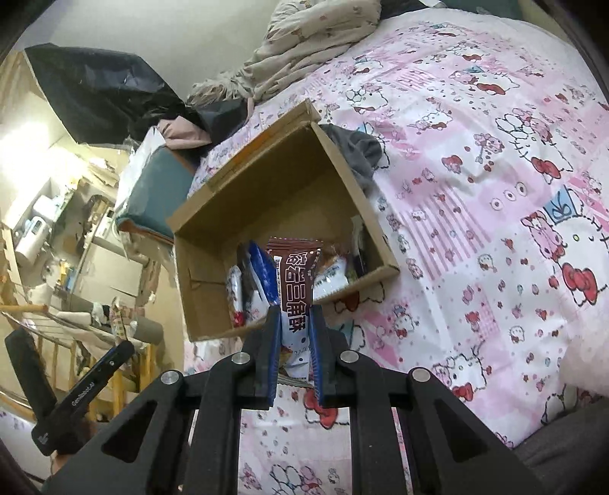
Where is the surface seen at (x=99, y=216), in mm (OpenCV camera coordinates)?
(-2458, -457, 2159)

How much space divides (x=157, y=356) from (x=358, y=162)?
5.924 ft

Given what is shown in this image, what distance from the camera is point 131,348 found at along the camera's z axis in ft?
0.660

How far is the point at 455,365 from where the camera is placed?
0.558ft

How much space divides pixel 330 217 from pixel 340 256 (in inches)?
2.72

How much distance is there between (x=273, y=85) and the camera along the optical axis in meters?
0.790

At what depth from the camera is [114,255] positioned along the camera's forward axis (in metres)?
2.200

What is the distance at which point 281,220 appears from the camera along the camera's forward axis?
14.30 inches

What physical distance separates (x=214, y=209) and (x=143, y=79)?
110.6 centimetres

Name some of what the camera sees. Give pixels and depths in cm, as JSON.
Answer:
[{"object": "cardboard box", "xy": [266, 178], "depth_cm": 30.7}]

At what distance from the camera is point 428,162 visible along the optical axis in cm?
26.5

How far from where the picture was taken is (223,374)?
6.6cm

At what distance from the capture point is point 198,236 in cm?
37.9

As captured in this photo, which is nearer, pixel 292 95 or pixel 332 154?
pixel 332 154

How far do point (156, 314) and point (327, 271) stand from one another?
205.5 centimetres

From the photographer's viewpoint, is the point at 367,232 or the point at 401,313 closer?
the point at 401,313

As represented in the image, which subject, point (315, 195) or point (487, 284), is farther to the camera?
point (315, 195)

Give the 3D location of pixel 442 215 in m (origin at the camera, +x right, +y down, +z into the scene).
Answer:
(0.176, -0.045, 0.237)
